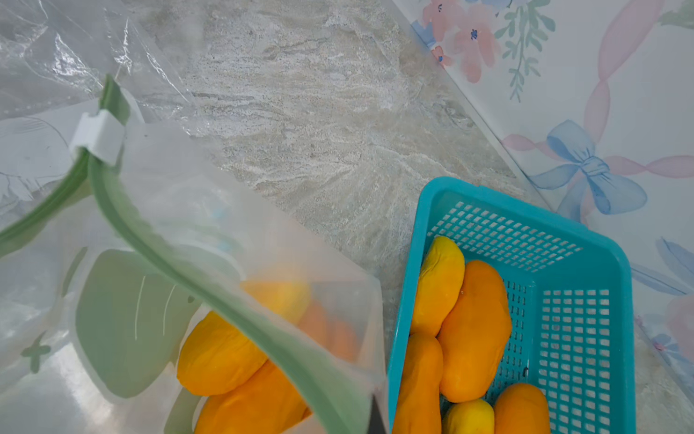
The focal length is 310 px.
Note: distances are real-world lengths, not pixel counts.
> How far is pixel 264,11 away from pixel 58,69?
That's roughly 10.0 in.
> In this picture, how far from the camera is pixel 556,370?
14.8 in or so.
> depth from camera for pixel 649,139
14.0 in, roughly.
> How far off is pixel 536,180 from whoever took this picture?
Roughly 19.6 in.
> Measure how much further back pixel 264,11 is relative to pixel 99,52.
Around 2.6 in, I think.
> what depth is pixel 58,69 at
Somewhere near 14.9 in.
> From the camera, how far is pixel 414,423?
Depth: 11.3 in.
